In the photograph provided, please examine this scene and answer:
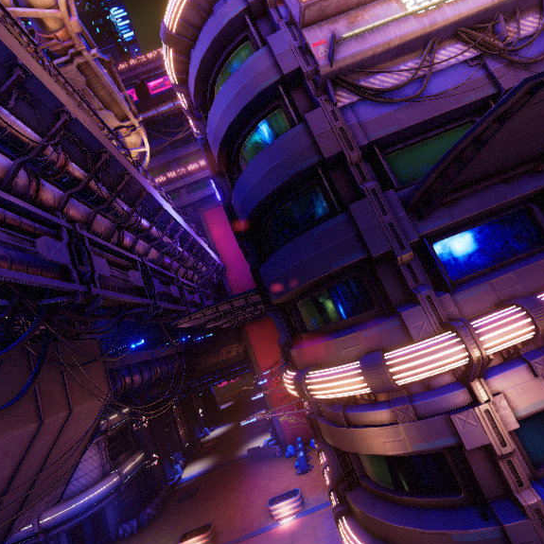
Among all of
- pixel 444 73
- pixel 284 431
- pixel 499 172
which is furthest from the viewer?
pixel 284 431

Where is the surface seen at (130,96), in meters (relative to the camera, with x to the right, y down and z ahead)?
(-8.01, -9.90, 16.41)

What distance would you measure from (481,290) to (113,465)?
105 feet

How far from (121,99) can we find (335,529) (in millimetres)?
24811

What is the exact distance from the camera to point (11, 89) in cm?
656

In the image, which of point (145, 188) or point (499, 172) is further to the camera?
point (145, 188)

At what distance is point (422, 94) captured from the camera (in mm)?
8765

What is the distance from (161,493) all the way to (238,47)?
35.2 m

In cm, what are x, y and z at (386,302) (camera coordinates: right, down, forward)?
(305, 79, 825)

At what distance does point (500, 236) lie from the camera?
8.69 meters

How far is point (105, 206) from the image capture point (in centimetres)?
1125

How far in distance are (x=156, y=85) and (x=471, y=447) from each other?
4706cm

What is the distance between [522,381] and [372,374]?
3.53 metres

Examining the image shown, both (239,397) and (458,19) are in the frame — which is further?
(239,397)

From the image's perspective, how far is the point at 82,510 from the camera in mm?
23489

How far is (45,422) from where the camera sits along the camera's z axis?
1027 cm

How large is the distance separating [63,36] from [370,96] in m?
12.0

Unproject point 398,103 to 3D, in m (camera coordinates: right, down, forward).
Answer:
(3.67, -4.91, 8.74)

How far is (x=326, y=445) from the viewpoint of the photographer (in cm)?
1069

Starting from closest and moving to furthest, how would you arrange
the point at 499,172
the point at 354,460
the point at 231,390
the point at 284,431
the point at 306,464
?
the point at 499,172 < the point at 354,460 < the point at 306,464 < the point at 284,431 < the point at 231,390

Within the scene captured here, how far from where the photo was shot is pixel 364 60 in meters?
8.09

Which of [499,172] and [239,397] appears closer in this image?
[499,172]

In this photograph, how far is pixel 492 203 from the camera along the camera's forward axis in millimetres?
8123
